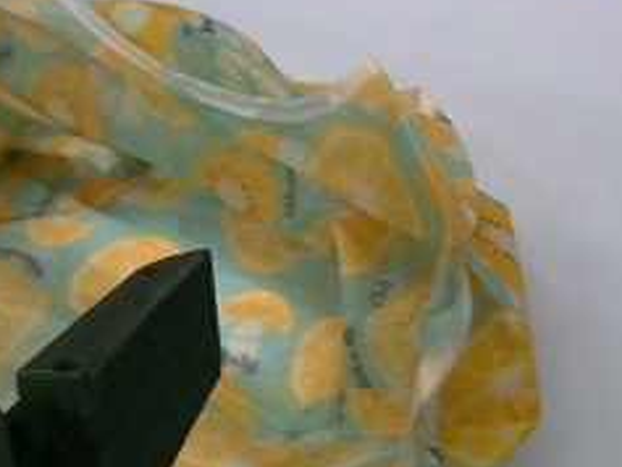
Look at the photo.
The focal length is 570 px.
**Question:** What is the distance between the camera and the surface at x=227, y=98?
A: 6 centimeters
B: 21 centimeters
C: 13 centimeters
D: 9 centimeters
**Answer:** B: 21 centimeters

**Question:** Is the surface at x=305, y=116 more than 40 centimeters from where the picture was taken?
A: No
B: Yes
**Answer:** A: No

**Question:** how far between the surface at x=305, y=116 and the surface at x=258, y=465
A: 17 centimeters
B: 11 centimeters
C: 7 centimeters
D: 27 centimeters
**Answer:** B: 11 centimeters

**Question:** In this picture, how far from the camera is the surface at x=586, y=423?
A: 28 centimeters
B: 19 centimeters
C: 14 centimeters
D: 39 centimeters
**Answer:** B: 19 centimeters

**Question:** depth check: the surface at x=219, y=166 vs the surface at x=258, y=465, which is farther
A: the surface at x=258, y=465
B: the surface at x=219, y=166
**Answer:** B: the surface at x=219, y=166

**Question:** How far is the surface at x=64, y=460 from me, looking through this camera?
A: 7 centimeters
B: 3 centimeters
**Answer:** A: 7 centimeters

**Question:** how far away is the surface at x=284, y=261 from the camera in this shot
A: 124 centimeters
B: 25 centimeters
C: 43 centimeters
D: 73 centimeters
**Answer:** B: 25 centimeters

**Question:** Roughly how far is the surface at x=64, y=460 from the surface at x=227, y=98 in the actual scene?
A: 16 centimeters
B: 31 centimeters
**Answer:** A: 16 centimeters

